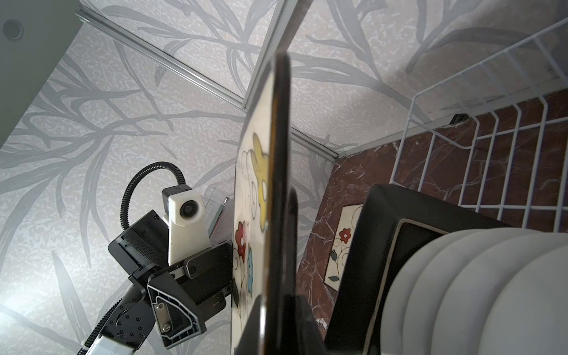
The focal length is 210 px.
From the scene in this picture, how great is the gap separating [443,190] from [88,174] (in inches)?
35.96

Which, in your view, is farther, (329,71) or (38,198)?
(38,198)

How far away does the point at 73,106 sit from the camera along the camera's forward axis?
631 mm

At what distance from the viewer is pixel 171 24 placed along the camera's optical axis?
570mm

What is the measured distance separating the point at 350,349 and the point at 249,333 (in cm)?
18.1

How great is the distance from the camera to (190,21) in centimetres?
53.6

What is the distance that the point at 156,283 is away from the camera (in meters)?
0.200

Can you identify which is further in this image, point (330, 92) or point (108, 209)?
point (108, 209)

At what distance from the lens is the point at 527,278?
0.138 m

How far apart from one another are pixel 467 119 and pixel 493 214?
0.187 metres

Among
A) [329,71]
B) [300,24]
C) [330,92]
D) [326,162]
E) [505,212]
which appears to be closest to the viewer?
[505,212]

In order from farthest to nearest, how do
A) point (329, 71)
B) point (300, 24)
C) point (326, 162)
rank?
point (326, 162), point (329, 71), point (300, 24)

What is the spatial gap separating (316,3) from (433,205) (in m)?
0.362

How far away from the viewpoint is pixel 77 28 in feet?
2.121

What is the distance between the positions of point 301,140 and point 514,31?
0.591 m

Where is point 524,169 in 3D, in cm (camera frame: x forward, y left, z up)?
(30.6, -33.3, 1.0)

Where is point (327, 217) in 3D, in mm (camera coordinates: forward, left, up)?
(720, -146, -127)

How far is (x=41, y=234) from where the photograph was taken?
1.908 feet

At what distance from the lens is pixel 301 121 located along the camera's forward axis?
761 millimetres

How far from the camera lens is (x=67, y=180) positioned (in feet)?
2.005

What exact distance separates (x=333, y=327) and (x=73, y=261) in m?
0.775

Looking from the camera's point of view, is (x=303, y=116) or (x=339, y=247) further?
(x=303, y=116)

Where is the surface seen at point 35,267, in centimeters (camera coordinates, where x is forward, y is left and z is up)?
(57.1, 69.8, -23.6)
